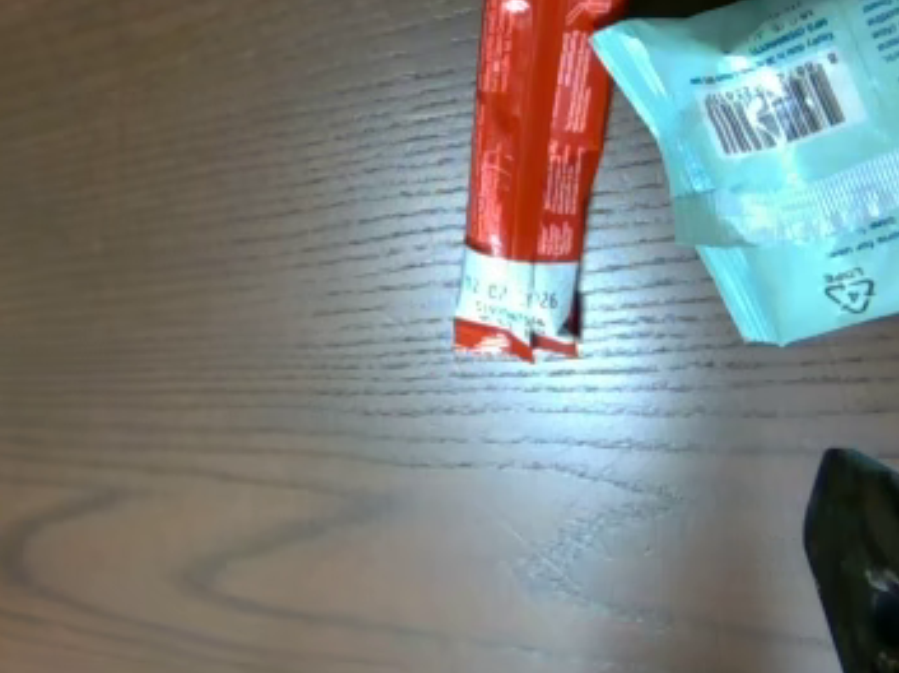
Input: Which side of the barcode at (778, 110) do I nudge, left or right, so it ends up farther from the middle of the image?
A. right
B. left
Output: B. left
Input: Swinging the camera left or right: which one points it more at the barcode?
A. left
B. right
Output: B. right
